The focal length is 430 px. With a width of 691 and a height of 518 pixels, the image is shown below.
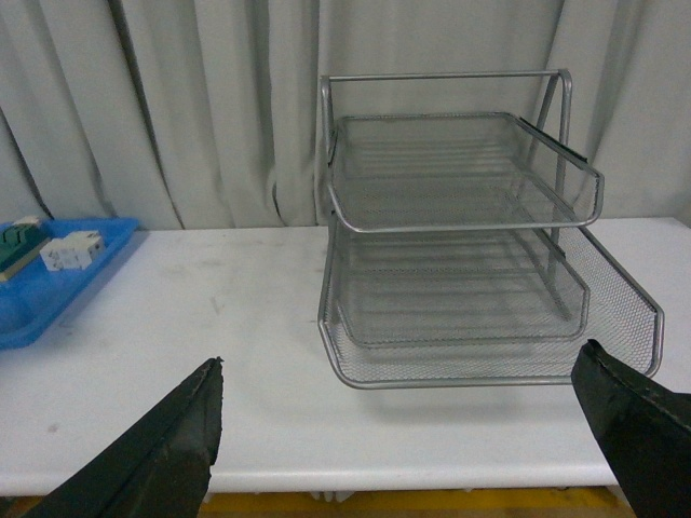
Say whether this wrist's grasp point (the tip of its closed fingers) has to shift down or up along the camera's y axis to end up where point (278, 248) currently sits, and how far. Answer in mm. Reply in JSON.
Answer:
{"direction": "up", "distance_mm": 47}

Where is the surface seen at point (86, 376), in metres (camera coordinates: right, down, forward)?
(-0.285, 0.123, 0.469)

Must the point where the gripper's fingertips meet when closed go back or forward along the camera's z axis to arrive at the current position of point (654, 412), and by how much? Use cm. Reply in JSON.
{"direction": "back", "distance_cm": 2.6}

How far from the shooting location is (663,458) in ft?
0.223

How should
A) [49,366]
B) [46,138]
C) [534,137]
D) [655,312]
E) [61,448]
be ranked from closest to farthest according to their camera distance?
[655,312] < [61,448] < [49,366] < [534,137] < [46,138]

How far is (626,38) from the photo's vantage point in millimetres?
601

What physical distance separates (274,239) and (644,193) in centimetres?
62.4

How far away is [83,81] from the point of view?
0.604 metres

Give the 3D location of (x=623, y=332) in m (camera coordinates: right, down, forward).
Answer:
(0.239, 0.059, 0.366)

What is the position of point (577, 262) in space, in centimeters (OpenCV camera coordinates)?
(24.7, -0.2, 45.8)

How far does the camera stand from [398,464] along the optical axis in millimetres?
368

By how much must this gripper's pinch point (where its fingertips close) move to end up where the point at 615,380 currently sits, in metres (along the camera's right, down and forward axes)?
(0.046, 0.001, -0.016)

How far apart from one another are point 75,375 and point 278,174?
389 mm

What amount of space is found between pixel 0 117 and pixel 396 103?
1.980ft

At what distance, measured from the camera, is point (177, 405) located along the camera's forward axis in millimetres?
82

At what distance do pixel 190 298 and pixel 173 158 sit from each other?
23.8cm

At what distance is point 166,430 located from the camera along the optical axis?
0.077 meters

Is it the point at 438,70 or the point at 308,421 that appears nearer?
the point at 308,421

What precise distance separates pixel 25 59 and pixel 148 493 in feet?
2.421

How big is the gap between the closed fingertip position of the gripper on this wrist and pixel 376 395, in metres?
0.350

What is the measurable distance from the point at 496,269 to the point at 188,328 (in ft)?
1.387

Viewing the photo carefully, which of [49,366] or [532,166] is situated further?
[532,166]

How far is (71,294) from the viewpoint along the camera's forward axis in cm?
57.5

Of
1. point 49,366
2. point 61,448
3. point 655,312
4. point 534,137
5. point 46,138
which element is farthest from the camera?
point 46,138

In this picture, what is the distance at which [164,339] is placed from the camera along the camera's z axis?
51.7cm

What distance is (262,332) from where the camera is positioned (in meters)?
0.521

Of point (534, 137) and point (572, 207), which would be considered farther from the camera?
point (534, 137)
